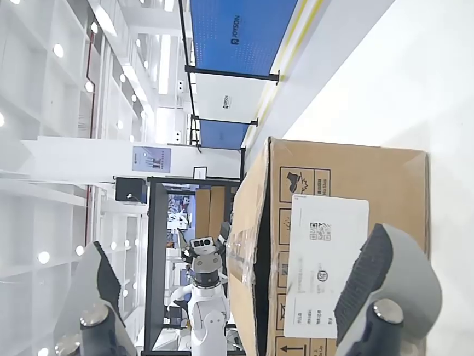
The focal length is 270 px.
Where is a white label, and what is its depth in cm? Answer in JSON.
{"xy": [328, 227], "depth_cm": 27.4}
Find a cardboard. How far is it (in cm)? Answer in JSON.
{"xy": [391, 179], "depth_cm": 26.4}
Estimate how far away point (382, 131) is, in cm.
33.9
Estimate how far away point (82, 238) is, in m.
5.168
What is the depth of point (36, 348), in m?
4.003
